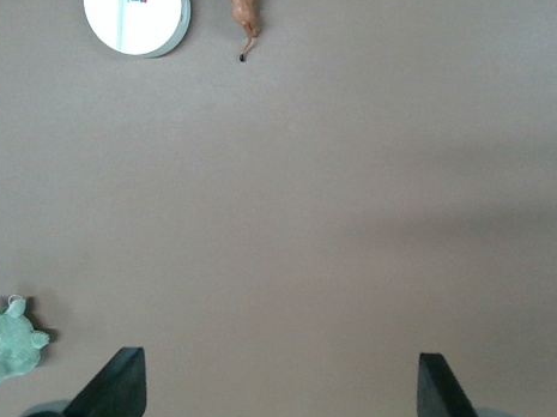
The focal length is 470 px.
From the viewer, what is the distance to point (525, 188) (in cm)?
57.6

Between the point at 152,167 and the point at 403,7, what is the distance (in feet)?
1.23

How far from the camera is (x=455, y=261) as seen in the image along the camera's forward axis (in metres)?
0.61

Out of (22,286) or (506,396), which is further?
(22,286)

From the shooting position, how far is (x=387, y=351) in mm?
646

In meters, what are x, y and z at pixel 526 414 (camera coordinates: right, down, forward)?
(0.357, 0.297, 0.644)

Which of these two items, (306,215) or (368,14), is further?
(306,215)

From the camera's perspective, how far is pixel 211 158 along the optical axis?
61.4cm

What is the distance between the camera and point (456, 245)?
1.976ft

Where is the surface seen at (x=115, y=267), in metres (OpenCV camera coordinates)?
(-0.226, 0.082, 0.663)

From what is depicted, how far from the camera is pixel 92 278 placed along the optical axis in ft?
2.20

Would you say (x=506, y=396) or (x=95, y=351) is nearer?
(x=506, y=396)

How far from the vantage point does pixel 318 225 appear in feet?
2.03

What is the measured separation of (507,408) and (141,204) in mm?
590

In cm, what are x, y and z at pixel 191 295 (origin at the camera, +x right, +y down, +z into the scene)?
(-12.1, 12.1, 66.0)

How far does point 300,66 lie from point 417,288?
1.087 ft

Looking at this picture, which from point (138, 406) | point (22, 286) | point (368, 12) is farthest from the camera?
point (22, 286)

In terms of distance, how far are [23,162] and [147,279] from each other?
228mm

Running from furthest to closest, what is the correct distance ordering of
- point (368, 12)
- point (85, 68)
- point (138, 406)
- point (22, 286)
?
point (22, 286)
point (85, 68)
point (368, 12)
point (138, 406)

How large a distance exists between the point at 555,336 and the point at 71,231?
0.68 metres

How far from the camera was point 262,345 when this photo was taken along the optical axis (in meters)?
0.66

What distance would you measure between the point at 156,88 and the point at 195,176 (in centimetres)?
12.3

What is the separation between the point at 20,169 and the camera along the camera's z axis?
64.8 cm
